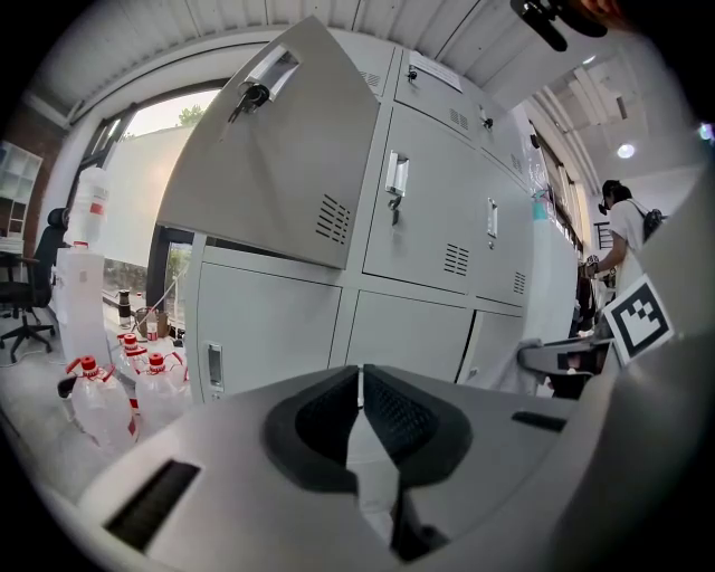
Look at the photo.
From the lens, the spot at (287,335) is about 272 millimeters away.
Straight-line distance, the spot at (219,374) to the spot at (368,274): 344 millimeters.
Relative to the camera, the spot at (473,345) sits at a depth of 358 millimeters.
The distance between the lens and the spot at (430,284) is 329 millimeters.
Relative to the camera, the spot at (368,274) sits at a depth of 299 millimeters.
